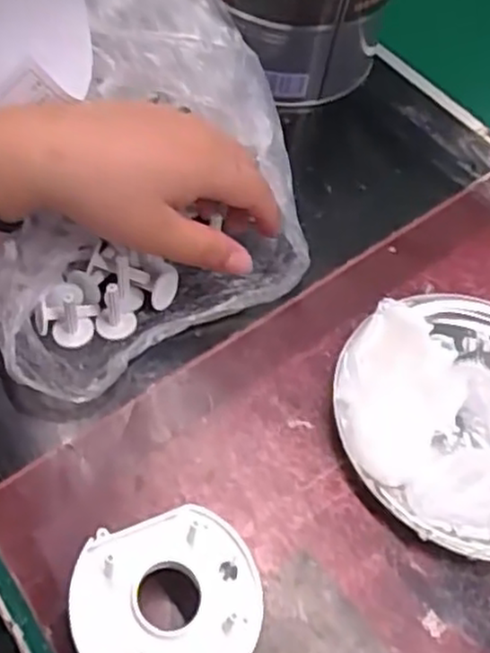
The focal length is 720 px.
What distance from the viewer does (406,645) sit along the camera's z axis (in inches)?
12.20

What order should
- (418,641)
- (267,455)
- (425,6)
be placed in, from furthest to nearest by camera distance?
(425,6) > (267,455) > (418,641)

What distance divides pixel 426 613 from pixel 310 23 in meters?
0.309

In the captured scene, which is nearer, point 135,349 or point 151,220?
point 151,220

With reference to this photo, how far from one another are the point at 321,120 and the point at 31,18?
20.3 centimetres

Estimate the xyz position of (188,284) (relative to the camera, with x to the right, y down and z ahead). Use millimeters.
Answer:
(-31, -23, 385)

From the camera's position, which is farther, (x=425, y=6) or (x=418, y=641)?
(x=425, y=6)

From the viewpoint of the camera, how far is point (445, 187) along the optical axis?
447 mm

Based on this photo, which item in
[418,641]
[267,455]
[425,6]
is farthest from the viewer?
[425,6]

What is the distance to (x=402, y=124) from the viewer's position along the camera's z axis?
472 mm

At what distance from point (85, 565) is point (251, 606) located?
0.214 feet

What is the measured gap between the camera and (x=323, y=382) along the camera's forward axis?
36.3cm

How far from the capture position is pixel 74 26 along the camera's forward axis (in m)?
0.361

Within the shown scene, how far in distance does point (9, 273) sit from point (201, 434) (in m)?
0.125

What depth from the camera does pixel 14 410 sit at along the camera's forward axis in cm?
33.9

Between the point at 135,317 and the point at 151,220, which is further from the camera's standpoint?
the point at 135,317

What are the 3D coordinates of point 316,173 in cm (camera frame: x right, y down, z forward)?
(4.4, -9.5, 44.4)

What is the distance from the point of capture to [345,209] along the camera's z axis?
1.399ft

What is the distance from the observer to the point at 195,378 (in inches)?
13.98

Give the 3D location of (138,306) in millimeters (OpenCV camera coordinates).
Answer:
(-56, -11, 371)

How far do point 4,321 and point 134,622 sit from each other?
0.146 meters

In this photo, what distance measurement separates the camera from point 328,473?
0.342m

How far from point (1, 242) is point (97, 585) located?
0.166m
